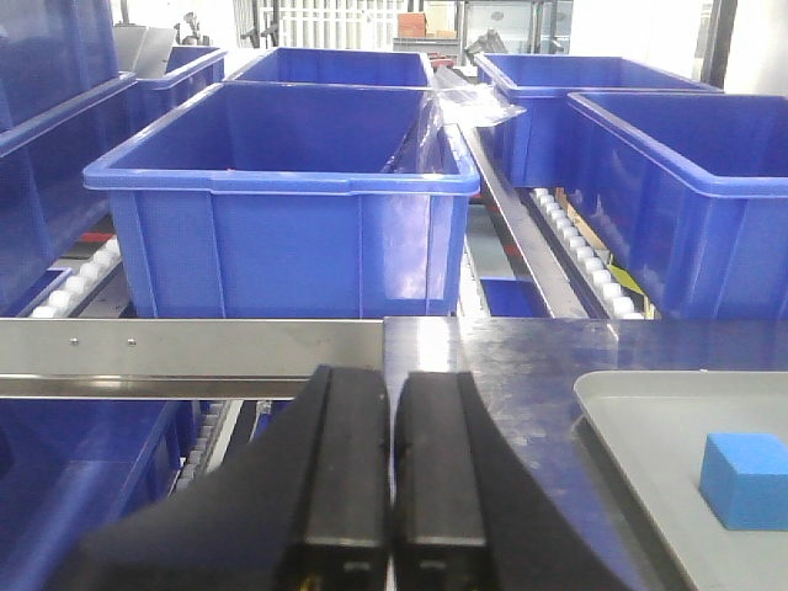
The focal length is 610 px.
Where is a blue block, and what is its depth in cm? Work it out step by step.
Pixel: (746, 479)
Endpoints: (743, 434), (743, 530)
Span in pixels = 530 - 434 = 96 px
True span ~ 4.8 cm
Depth = focal length * true span / span in pixels = 610 * 4.8 / 96 = 30.5 cm
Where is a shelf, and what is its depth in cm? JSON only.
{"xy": [185, 349], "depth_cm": 60.5}
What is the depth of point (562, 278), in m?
0.680
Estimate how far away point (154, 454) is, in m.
1.025
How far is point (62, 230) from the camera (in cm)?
74.9
